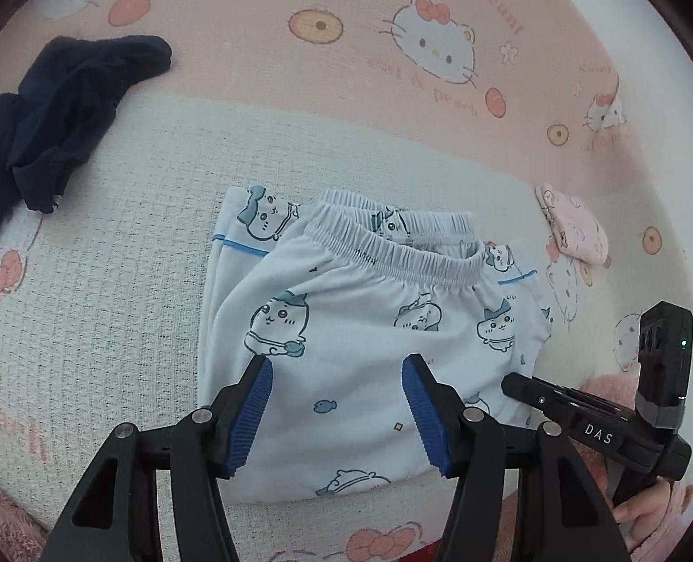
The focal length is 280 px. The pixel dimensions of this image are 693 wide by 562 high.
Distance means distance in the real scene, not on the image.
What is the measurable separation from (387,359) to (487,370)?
73 mm

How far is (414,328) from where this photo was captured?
15.3 cm

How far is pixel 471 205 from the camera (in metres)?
0.25

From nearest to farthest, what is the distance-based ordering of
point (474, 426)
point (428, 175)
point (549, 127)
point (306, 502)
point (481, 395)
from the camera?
point (474, 426) → point (306, 502) → point (481, 395) → point (428, 175) → point (549, 127)

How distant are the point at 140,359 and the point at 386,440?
130 mm

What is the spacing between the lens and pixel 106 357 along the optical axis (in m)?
0.09

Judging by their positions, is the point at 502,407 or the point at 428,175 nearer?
the point at 502,407

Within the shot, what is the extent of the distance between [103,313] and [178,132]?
13.3 centimetres

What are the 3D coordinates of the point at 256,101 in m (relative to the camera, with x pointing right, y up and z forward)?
(-0.072, 0.148, 0.188)

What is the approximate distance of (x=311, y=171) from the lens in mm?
183

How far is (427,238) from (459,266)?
2.6cm

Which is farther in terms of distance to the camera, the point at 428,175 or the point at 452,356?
the point at 428,175

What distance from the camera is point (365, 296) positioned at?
14.6 centimetres

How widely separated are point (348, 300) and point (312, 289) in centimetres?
1.9

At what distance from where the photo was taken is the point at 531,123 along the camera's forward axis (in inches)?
16.56

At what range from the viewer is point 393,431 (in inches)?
5.22

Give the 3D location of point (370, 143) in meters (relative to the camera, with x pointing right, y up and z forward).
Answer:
(0.021, 0.117, 0.220)

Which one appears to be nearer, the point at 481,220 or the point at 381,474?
the point at 381,474

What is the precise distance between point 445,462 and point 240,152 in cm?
19.7

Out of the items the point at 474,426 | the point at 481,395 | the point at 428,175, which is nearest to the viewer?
the point at 474,426

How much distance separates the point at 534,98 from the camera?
0.39 m

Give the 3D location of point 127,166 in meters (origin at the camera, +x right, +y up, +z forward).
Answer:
(-0.141, 0.076, 0.131)

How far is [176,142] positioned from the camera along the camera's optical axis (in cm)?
15.0
